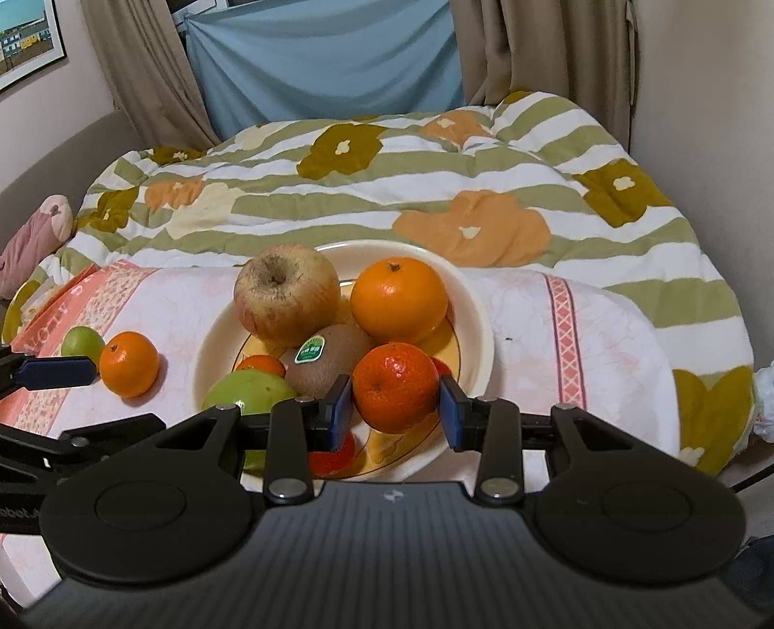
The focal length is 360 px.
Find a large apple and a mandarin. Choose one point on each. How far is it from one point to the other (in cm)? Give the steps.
Large apple: at (286, 291), depth ≈ 21.5 cm
Mandarin: at (399, 300), depth ≈ 21.4 cm
Gap in the image plane ≈ 6.9 cm
Depth gap = 21.5 - 21.4 = 0.1 cm
Straight-line distance = sqrt(gap in the image plane^2 + depth gap^2) = sqrt(6.9^2 + 0.1^2) = 6.9 cm
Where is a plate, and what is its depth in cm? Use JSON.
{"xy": [463, 341], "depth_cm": 22.5}
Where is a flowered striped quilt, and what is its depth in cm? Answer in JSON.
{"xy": [522, 182], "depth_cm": 66.0}
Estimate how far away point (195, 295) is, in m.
0.33
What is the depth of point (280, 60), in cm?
120.5
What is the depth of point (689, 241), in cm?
43.4
